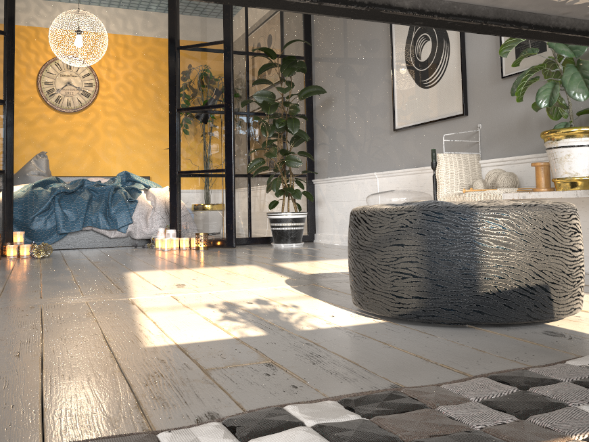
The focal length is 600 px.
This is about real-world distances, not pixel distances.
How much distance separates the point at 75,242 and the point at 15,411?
461 centimetres

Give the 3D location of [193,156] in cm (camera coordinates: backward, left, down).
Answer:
(-517, 88, -56)

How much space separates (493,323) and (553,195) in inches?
51.9

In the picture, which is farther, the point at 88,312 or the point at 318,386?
the point at 88,312

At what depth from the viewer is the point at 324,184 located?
559 cm

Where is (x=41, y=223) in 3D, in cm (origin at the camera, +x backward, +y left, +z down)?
(-519, 219, 2)

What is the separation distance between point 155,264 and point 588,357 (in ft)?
9.42

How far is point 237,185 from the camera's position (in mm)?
5488

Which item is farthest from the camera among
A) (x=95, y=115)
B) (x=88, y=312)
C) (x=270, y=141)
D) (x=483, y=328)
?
(x=95, y=115)

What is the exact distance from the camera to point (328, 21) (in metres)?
5.40

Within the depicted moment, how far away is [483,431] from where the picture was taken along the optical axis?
2.92 ft

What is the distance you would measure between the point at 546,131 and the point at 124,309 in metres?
1.96

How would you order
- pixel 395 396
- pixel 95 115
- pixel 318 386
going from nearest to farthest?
pixel 395 396
pixel 318 386
pixel 95 115

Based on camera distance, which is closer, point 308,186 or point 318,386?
point 318,386

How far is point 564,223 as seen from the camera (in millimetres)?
1703

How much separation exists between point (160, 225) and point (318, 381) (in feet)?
14.8

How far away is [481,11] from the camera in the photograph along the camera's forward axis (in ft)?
1.09

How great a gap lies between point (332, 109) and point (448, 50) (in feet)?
5.66

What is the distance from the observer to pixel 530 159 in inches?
127

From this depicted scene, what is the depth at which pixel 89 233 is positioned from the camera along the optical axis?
5466 mm

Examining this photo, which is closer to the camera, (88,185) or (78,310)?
(78,310)

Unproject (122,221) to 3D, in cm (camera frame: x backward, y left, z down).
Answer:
(-541, 155, 0)

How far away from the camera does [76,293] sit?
99.3 inches
